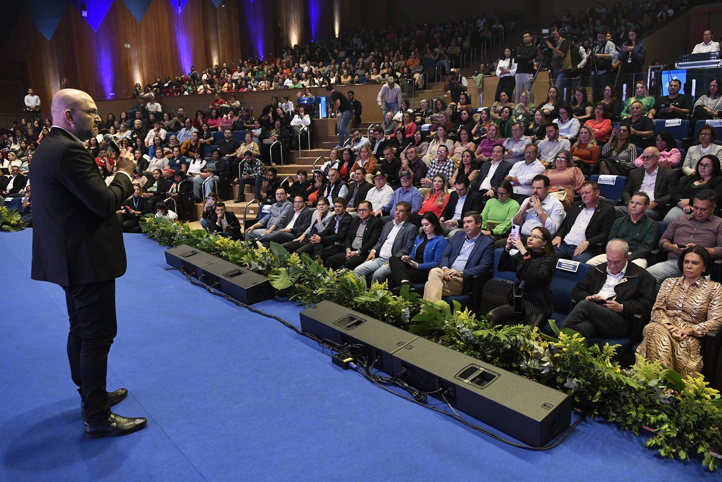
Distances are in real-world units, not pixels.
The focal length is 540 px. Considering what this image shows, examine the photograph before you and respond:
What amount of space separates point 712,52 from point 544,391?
6885 mm

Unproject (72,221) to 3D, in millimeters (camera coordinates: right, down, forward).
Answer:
(-1267, -84, 2373)

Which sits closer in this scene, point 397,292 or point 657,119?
point 397,292

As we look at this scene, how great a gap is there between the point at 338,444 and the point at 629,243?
10.2ft

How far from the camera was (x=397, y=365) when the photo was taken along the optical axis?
3.24 metres

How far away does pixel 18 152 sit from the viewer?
14.1m

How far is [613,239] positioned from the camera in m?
3.80

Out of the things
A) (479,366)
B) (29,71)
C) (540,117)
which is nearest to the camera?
(479,366)

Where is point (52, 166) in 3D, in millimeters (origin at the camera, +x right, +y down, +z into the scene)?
(-1304, -316, 2285)

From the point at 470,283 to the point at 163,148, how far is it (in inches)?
337

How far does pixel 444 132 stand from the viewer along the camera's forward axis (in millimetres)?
7676

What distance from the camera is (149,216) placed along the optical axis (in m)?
7.91

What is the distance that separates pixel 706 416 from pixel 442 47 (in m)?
13.3

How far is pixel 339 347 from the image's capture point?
3.67m

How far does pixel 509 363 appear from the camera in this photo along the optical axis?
3.20m

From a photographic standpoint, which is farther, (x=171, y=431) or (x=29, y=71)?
(x=29, y=71)

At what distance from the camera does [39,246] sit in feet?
7.92

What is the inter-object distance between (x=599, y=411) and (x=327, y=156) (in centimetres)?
869

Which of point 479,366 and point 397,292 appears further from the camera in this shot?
point 397,292

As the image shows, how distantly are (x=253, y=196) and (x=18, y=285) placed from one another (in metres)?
4.99

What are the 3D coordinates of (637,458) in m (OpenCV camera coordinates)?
(1.29, 1.01, 2.52)

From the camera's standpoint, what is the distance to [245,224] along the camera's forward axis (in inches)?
304

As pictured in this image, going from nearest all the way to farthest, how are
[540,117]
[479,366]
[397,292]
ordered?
[479,366] → [397,292] → [540,117]
